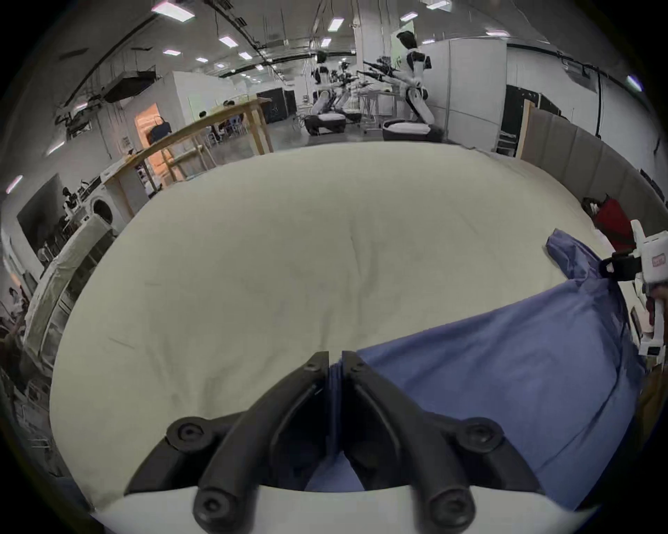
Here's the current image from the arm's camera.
Relative to the camera, the spot at (379, 314) sits at a depth of 20.0 centimetres.
The actual distance between the spot at (379, 314) and the spot at (307, 348) is close to 8.2 centimetres.
Between the spot at (265, 244) and the spot at (359, 329), the lens is nearest to the spot at (359, 329).
When the spot at (420, 401) and the spot at (472, 153) are compared by distance to the camera, the closer is the spot at (420, 401).
The estimated depth of the spot at (278, 370) from the camera is 16.9 centimetres.
The Euclidean distance from the spot at (278, 370) to the spot at (265, 244) measures 19.4 centimetres.
